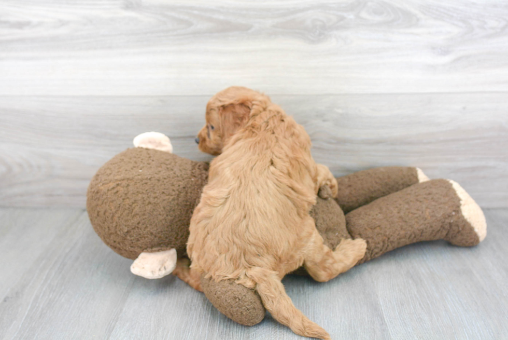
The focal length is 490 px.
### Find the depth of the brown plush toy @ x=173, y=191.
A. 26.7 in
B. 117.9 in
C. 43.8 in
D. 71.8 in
A.

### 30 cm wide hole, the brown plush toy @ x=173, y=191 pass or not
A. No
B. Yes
B.

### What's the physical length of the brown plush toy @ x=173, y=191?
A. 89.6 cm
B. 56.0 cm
B.

